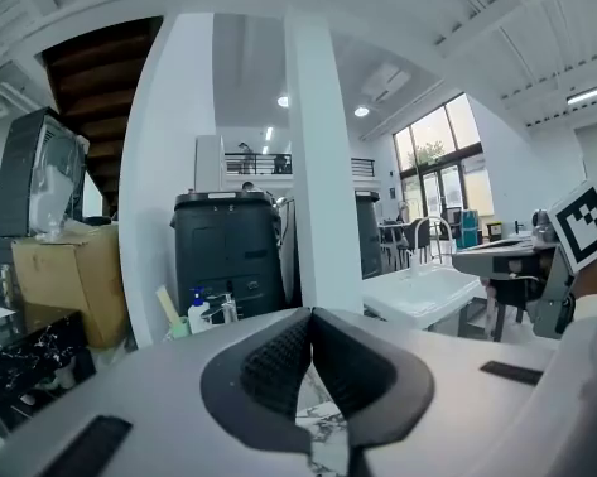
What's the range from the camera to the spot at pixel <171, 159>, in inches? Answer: about 45.3 in
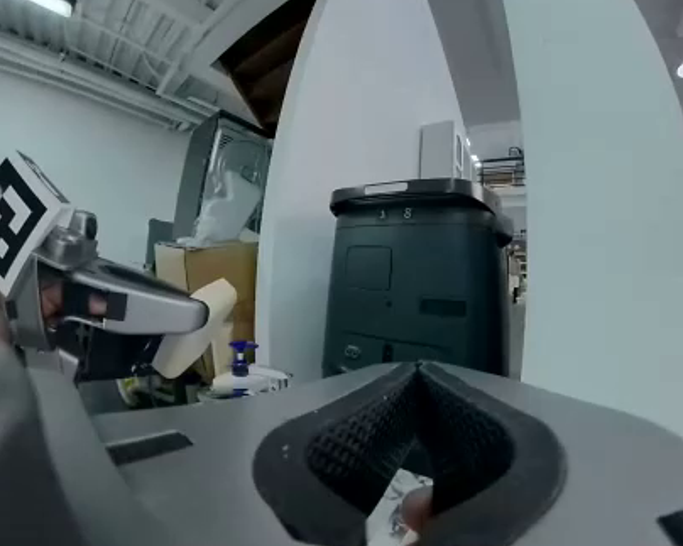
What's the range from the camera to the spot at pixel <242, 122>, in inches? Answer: about 65.0 in
